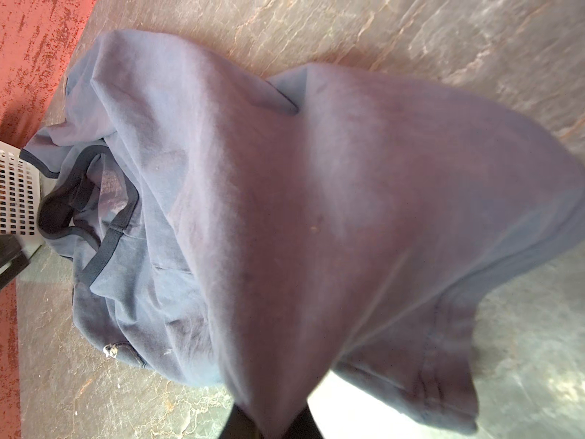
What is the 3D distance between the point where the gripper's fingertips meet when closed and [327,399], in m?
0.091

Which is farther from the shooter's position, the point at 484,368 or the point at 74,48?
the point at 74,48

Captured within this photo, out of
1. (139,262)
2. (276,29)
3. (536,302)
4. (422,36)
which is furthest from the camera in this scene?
(139,262)

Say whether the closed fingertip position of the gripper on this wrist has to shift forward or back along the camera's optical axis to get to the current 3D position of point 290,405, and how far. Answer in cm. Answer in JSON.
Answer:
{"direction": "back", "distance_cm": 3.0}

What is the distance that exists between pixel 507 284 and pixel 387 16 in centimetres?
14.6

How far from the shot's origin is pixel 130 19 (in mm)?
300

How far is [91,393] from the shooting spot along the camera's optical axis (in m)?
0.324

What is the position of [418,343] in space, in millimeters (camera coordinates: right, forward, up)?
(62, 131, -58)

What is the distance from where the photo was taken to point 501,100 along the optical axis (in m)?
0.123

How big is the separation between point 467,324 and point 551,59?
0.374ft

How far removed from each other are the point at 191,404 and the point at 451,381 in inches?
8.28

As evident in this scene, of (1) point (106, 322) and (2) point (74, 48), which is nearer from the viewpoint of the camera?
(1) point (106, 322)

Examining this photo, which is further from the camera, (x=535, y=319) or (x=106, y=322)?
(x=106, y=322)

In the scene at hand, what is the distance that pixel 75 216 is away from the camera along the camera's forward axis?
0.339m

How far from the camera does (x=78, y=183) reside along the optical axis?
33.3cm

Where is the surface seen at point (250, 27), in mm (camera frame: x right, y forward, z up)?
(-36, 198, 149)

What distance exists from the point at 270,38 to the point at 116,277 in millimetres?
275

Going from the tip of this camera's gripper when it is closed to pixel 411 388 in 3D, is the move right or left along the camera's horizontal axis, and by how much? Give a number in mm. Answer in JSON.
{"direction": "right", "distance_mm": 69}

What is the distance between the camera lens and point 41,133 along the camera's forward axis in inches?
13.22

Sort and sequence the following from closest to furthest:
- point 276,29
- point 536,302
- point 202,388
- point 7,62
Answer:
1. point 536,302
2. point 276,29
3. point 202,388
4. point 7,62

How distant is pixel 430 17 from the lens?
0.137 meters

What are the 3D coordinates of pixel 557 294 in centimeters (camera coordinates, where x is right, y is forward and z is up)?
(10.8, 11.4, -2.9)

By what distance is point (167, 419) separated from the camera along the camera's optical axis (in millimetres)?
236

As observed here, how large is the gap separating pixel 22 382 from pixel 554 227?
87.4 centimetres

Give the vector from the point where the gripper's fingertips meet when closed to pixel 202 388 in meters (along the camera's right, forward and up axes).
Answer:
(-0.070, 0.119, -0.092)

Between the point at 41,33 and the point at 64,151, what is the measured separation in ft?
0.842

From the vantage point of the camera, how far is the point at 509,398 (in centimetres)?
12.0
